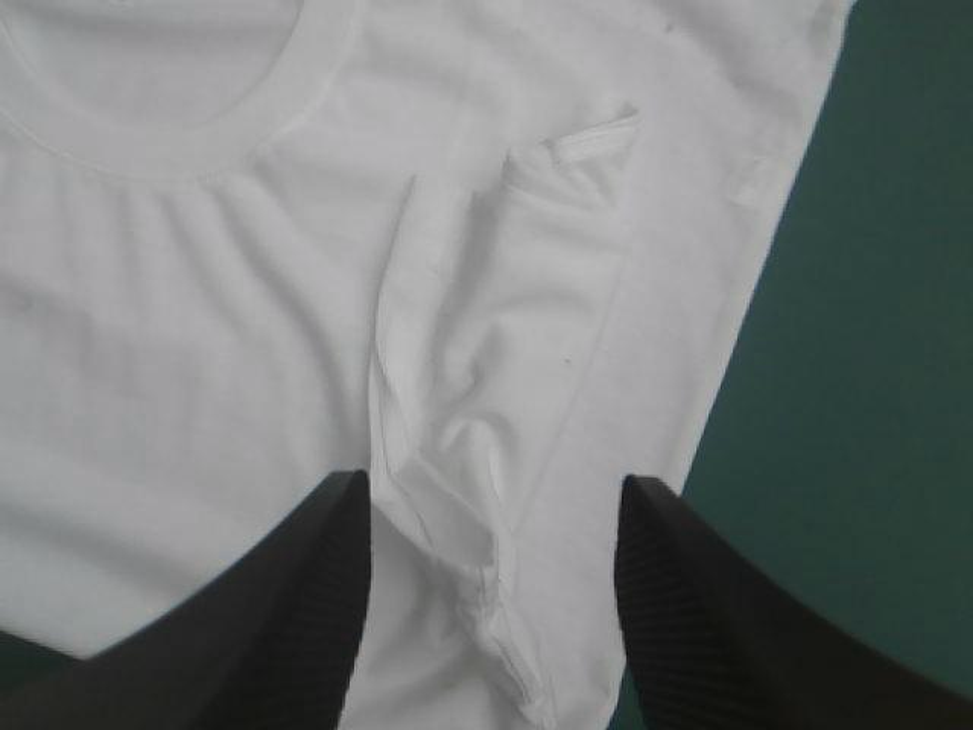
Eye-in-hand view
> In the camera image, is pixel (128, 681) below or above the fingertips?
below
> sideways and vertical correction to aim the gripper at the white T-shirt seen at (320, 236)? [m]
left: 0.064 / up: 0.006
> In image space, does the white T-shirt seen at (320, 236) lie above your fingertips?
yes
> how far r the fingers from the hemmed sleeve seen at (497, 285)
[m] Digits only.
0.179
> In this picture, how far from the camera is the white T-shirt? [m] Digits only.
0.285
